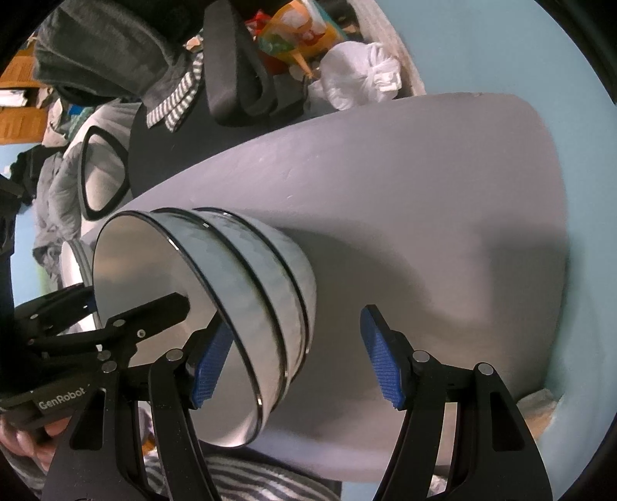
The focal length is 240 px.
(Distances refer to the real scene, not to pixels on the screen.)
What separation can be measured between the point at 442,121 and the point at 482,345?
14.7 centimetres

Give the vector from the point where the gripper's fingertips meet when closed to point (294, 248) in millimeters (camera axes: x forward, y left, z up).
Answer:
(7, 3, 37)

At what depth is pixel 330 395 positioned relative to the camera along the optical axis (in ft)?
0.550

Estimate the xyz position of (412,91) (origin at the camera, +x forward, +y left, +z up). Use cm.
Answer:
(37.9, -24.5, 33.8)

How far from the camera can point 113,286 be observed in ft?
0.334

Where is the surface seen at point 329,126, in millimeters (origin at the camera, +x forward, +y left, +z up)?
(131, -20, 76)

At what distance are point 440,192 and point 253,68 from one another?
1.367ft

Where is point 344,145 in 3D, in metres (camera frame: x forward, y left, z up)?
(0.131, -0.028, 0.063)

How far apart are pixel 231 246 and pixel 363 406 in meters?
0.171

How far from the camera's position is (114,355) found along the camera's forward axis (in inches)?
2.95

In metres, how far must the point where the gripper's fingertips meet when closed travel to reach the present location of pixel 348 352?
0.057

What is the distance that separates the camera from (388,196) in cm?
12.7

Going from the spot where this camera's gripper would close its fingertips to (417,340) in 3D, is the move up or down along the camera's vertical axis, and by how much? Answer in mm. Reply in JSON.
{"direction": "down", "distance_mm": 24}

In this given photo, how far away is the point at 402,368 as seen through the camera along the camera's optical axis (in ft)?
0.228

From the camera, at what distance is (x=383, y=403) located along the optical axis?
151mm

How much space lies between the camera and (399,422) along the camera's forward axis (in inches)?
5.85

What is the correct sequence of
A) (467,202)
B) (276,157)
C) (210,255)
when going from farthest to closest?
(276,157)
(467,202)
(210,255)

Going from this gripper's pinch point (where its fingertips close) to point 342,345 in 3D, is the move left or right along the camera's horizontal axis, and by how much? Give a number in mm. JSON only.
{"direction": "right", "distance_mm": 30}

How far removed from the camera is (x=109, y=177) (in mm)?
771

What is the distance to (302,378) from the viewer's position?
174mm

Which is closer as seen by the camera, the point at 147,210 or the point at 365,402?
the point at 365,402

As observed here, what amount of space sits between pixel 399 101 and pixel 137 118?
719mm

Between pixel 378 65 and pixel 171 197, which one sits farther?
pixel 378 65

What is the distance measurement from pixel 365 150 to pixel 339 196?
0.033 metres

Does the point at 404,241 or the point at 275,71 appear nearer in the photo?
the point at 404,241

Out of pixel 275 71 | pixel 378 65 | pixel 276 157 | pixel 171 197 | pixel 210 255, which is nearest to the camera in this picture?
pixel 210 255

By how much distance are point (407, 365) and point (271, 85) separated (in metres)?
0.461
